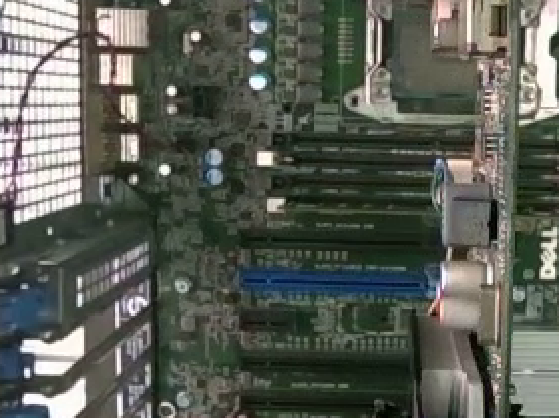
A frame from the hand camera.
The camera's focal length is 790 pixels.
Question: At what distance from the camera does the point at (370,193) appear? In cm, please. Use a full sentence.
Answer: The estimated depth of the point at (370,193) from the camera is 38.2 centimetres.

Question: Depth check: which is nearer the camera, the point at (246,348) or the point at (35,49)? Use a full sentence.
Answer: Checking the point at (246,348) against the point at (35,49), the one with less depth is the point at (35,49).

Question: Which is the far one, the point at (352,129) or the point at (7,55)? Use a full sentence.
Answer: Measured from the camera, the farther of the point at (352,129) and the point at (7,55) is the point at (352,129).

